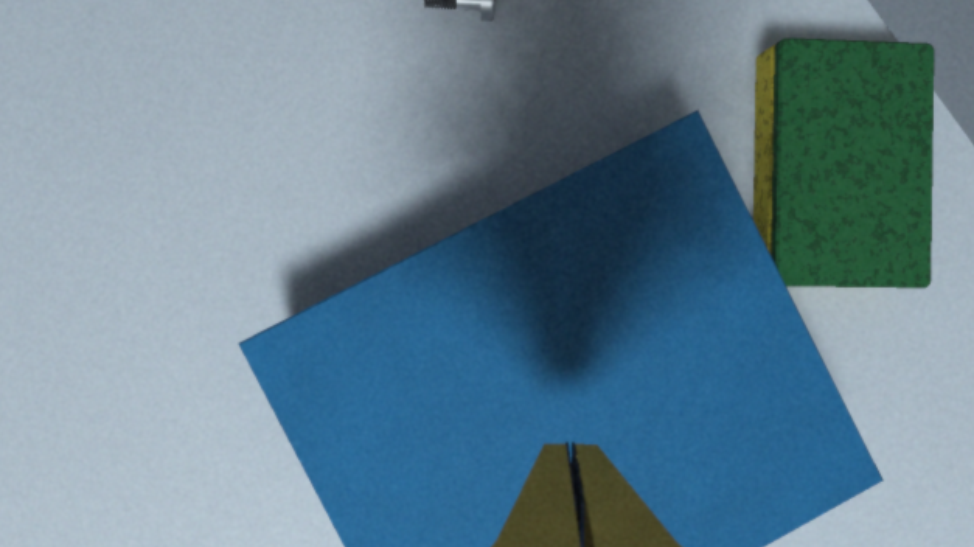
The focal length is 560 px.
* **lateral move to align with the sponge at column 845, row 162:** Right by 114 millimeters.
* **depth of the bolt at column 463, row 0:** 229 millimeters.
* **horizontal and vertical gripper correction for the box at column 560, row 350:** Left by 1 millimeter / up by 22 millimeters.
* **side shift to align with the bolt at column 463, row 0:** Left by 38 millimeters.
* **jaw alignment to the spot at pixel column 438, row 19:** Left by 50 millimeters / up by 151 millimeters.
* **alignment offset from the tool axis to the spot at pixel column 3, row 333:** Left by 225 millimeters / up by 21 millimeters.
* **the spot at pixel column 513, row 412 side-to-side offset from the fingertips:** Left by 17 millimeters.
* **forward distance from the fingertips along the gripper's axis to the box at column 560, row 350:** 45 millimeters.
